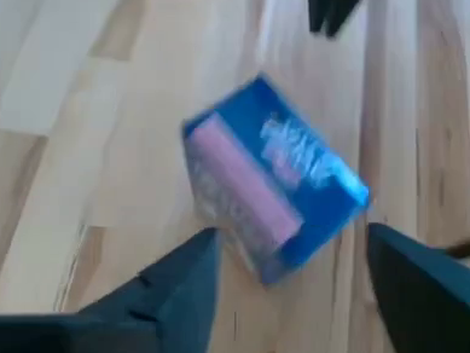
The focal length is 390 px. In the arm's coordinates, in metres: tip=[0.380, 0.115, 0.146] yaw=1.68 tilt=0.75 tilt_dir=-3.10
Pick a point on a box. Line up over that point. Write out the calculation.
Box: at (280, 194)
Where the gripper would land: (283, 258)
Error right in the picture ~ 0.000 m
Error up in the picture ~ 0.023 m
Picture right, in the arm's axes = (cos(yaw), sin(yaw)) = (cos(1.68), sin(1.68)) = (-0.109, 0.994)
Picture up, in the arm's axes = (-sin(yaw), cos(yaw)) = (-0.994, -0.109)
Move = error right * picture right + error up * picture up = 0.000 * (-0.109, 0.994) + 0.023 * (-0.994, -0.109) = (-0.023, -0.003) m
Target = tip + move = (0.380, 0.115) + (-0.023, -0.003) = (0.357, 0.112) m
Length of the move = sqrt((-0.023)**2 + (-0.003)**2) = 0.023 m
Already lined up (within 0.02 m)? 0.023 >= 0.02, so no
